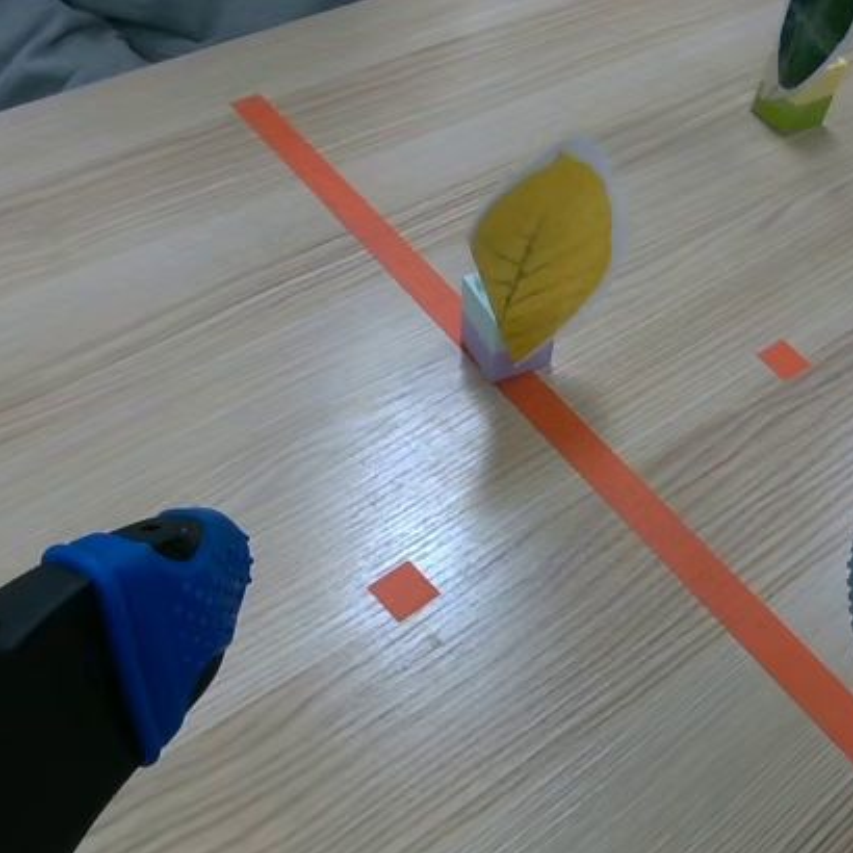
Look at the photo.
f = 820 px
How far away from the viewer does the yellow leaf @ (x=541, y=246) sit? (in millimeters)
311 mm
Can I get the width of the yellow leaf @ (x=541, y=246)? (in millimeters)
65 mm
